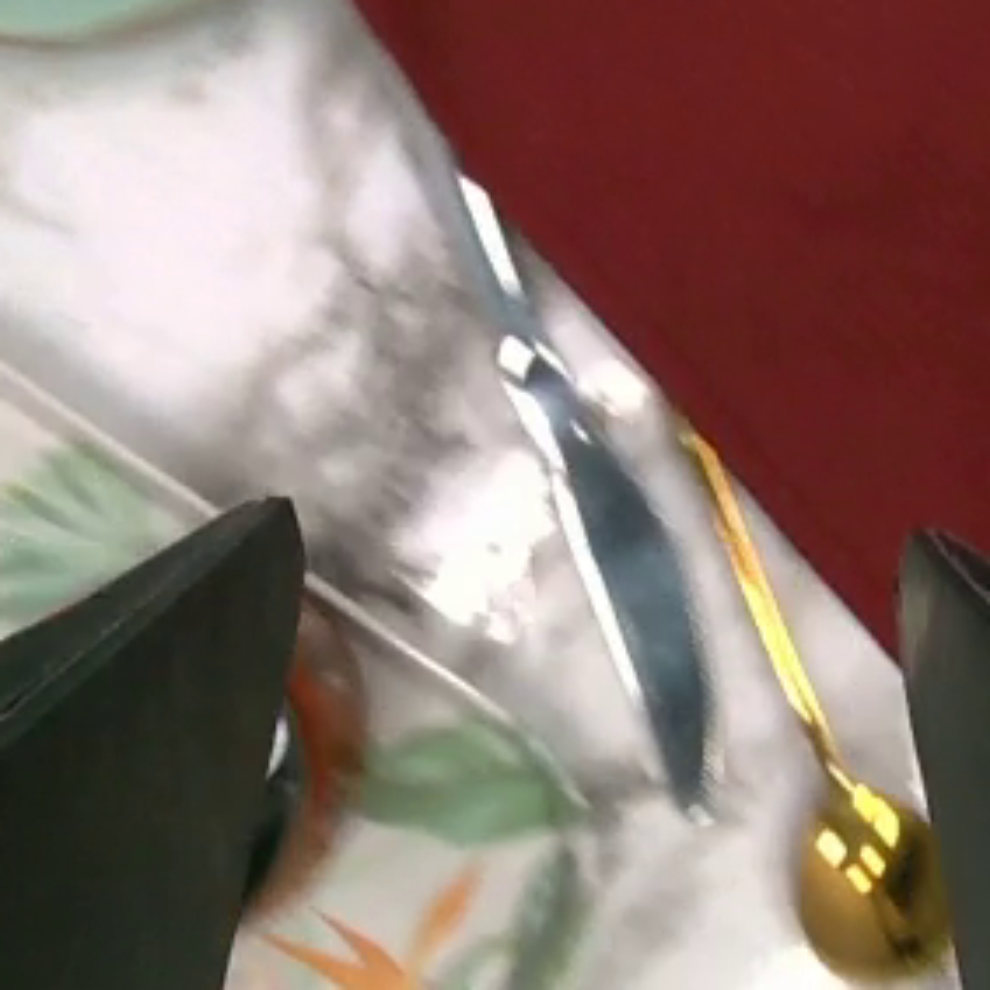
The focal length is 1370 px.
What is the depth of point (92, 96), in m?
0.336
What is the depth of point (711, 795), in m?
0.332
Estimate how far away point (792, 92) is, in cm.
32.7
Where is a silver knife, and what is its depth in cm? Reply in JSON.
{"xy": [613, 529], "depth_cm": 33.0}
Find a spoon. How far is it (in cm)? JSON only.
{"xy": [869, 872], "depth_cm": 32.1}
